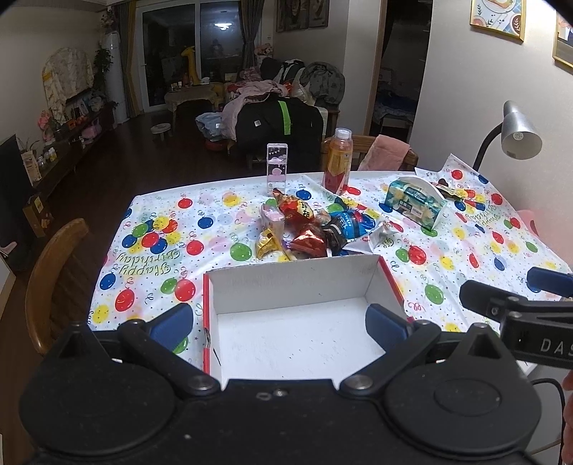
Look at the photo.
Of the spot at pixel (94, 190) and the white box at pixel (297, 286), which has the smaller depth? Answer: the white box at pixel (297, 286)
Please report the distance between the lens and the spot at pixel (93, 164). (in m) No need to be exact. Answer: 2.5 metres
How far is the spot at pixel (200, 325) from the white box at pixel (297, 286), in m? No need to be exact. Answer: 0.2 metres
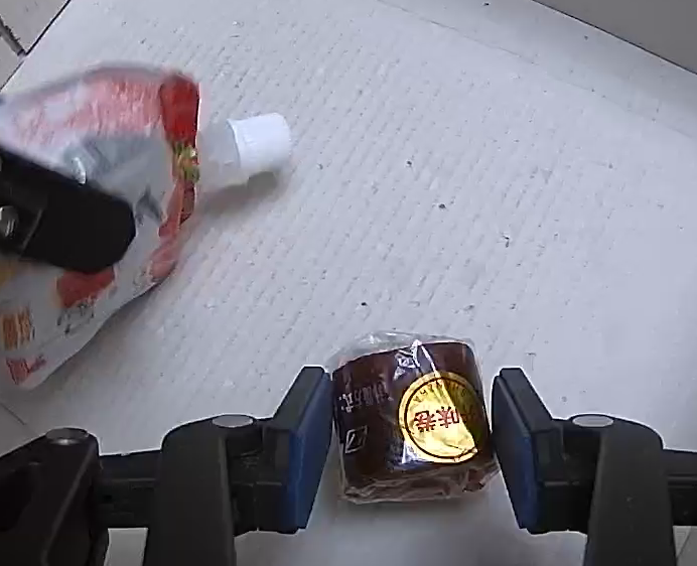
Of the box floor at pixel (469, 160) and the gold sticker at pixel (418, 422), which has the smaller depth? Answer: the gold sticker
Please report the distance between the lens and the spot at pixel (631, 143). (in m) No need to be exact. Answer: 0.2 metres
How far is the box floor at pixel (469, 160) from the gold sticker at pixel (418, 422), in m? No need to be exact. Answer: 0.1 metres
